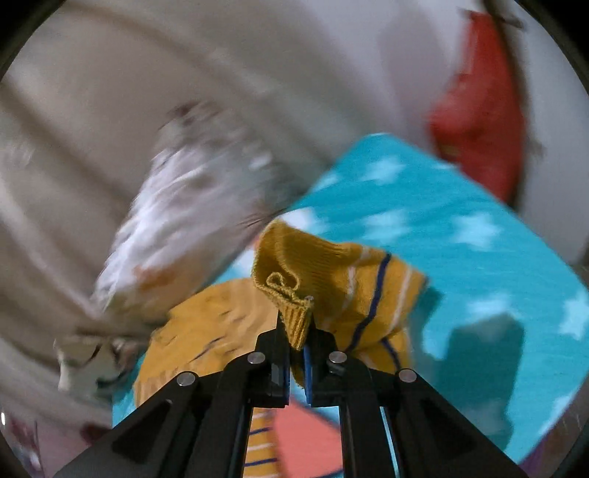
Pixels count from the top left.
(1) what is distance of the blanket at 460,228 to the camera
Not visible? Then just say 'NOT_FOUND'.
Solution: 20.3 centimetres
